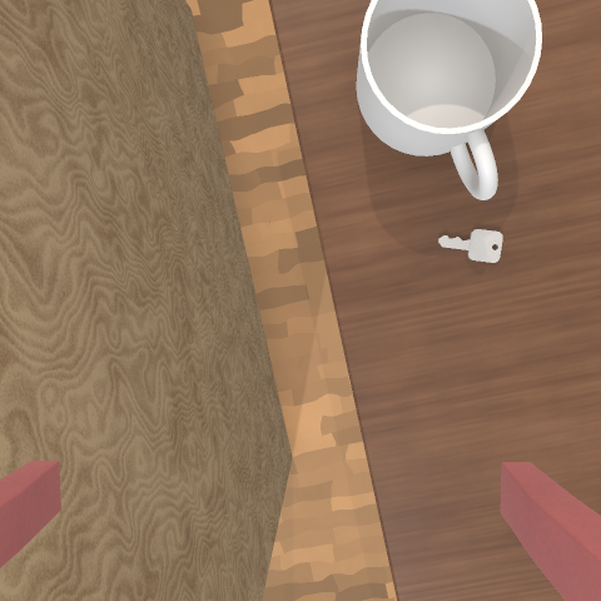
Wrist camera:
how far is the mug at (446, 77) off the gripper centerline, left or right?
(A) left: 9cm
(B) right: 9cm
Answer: B
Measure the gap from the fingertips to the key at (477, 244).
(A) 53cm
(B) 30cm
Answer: B
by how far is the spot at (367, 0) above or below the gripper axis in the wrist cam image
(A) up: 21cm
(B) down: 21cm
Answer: A
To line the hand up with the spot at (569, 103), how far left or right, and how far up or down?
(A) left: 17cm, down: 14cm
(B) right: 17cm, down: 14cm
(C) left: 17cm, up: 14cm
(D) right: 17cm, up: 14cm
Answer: D
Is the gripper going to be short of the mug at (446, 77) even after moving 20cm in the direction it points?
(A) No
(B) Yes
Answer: B
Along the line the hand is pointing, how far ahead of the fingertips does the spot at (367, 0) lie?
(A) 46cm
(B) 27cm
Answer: B
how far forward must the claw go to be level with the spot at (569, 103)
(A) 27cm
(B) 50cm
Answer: A
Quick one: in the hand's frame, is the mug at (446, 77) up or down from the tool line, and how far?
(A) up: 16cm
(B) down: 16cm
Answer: A
